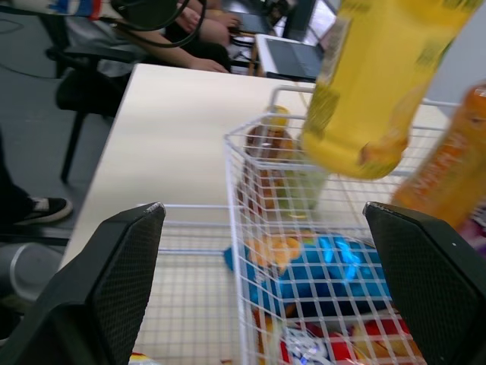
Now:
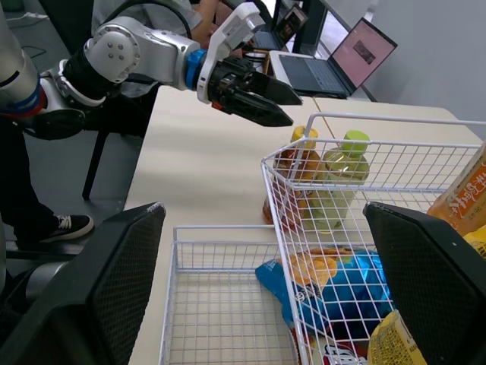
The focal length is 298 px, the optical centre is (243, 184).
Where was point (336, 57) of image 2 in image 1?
[324, 43]
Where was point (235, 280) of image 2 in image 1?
[202, 263]
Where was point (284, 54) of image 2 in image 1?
[271, 38]
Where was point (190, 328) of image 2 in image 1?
[151, 310]
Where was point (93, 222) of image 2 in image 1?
[71, 205]
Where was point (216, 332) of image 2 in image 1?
[179, 314]
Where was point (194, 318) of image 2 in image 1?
[157, 300]
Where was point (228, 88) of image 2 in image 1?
moved
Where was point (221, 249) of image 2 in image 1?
[188, 230]
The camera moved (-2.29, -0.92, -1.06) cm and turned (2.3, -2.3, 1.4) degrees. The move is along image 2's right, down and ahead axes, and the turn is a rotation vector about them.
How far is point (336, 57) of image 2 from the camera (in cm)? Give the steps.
Same point in image 1: (324, 43)
Lens distortion: small
Without the rotation = (324, 43) rotated by (-2.3, 2.3, -1.4) degrees = (332, 54)
Disparity in x = 332 - 336 = -4 px, too small to triangulate
Estimated depth ≈ 117.7 cm
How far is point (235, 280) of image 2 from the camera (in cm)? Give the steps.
Same point in image 1: (202, 263)
Lens distortion: small
Without the rotation = (202, 263) rotated by (-2.3, 2.3, -1.4) degrees = (216, 276)
Disparity in x = 216 - 235 = -19 px
Pixels from centre = 216 - 243 = -27 px
Depth = (focal length × move right - pixels from centre × move ahead) / disparity = (298 × (-2.29) - (-27) × (-1.06)) / (-19) = (-682.42 - 28.62) / (-19) = -711.04 / (-19) = 37.4 cm
